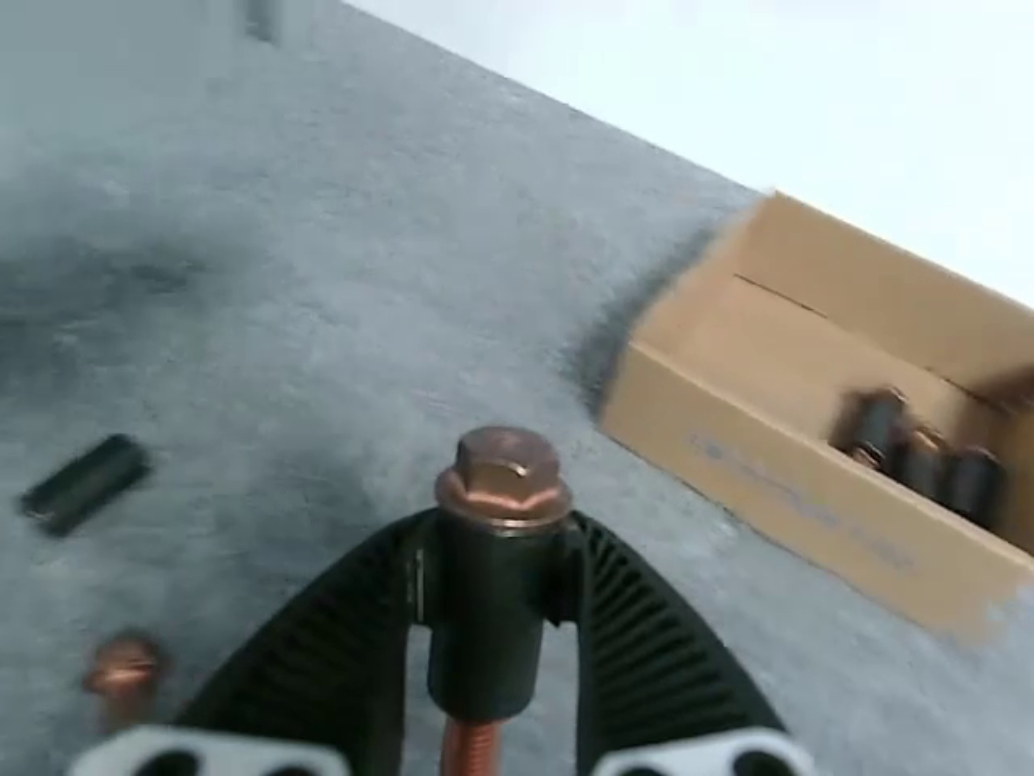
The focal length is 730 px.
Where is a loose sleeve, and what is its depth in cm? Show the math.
Location: (84, 480)
Opposite edges: (70, 461), (103, 507)
Size in pixels = sqrt((103 - 70)^2 + (507 - 461)^2) = 57 px
Physical size ≈ 1.7 cm
Distance = focal length * physical size / size in pixels = 730 * 1.7 / 57 = 21.8 cm
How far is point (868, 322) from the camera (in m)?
0.359
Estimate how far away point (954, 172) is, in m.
0.390
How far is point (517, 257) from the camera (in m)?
0.365
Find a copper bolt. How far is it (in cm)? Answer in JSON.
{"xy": [506, 472], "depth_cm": 11.4}
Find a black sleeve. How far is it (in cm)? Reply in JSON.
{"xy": [490, 639], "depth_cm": 11.8}
